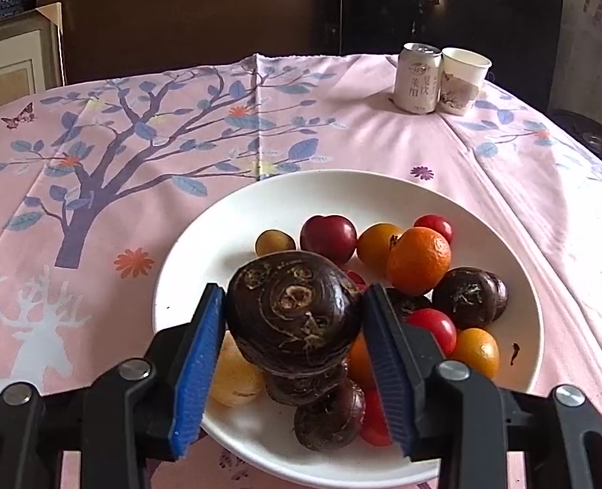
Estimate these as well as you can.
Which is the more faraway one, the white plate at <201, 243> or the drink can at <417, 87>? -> The drink can
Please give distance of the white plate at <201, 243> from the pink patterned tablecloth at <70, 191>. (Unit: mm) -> 192 millimeters
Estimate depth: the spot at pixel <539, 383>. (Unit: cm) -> 23.4 centimeters
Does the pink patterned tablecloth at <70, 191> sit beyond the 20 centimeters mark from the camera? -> Yep
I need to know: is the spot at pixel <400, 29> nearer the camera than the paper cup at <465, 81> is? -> Nope
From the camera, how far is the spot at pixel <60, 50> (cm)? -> 91.2 centimeters
